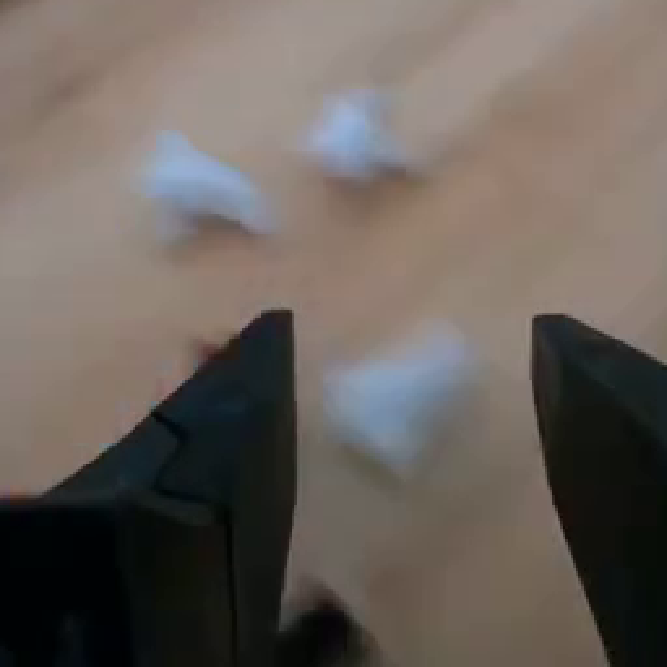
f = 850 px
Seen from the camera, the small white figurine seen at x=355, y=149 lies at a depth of 20 cm.
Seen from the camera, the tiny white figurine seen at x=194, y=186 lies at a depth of 19 cm.
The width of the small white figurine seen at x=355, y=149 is 2 cm.
